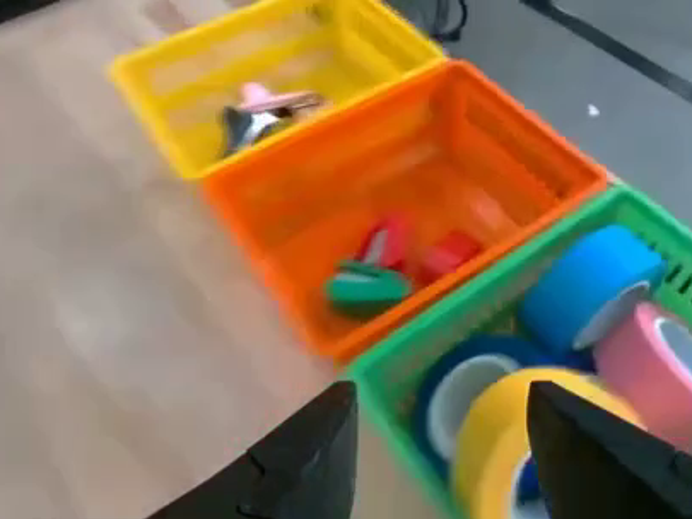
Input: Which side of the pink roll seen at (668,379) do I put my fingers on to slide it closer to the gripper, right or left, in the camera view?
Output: right
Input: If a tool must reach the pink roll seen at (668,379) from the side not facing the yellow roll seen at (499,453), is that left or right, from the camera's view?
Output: right
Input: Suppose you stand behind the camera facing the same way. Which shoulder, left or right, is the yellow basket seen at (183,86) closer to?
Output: left
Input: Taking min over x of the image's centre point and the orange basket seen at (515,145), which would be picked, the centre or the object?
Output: the centre
